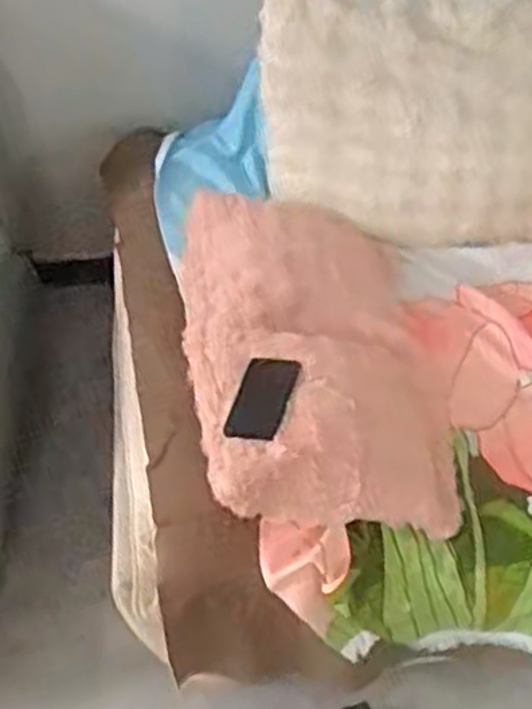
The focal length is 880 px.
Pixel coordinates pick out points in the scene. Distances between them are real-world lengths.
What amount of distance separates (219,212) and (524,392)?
25.57 inches

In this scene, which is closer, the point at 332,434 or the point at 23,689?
the point at 332,434

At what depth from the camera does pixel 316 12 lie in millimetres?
1620

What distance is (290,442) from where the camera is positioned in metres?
1.289

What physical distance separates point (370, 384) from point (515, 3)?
2.562 feet

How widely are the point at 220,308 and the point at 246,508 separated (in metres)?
0.437

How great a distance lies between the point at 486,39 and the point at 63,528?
1244 mm

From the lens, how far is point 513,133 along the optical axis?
1671 millimetres

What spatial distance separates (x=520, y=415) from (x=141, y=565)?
2.322ft

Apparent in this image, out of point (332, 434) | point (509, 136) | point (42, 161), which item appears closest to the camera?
point (332, 434)

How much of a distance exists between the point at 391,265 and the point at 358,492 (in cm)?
57.9

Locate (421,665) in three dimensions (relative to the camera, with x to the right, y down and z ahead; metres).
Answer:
(0.289, 0.580, 1.595)

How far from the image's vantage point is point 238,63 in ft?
6.257

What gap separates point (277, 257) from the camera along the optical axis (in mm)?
1569

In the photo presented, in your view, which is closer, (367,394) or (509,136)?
(367,394)

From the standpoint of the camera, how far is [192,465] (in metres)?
1.400

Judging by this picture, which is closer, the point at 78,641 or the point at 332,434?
the point at 332,434

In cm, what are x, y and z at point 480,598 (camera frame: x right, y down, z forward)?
(34.9, 39.7, 139.5)

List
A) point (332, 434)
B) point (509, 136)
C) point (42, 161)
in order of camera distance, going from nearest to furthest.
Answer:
1. point (332, 434)
2. point (509, 136)
3. point (42, 161)

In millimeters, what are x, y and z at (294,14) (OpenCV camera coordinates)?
(54, -607, 1630)

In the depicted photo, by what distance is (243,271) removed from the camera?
1.575m

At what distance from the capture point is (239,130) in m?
1.875

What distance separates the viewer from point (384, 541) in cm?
134.7
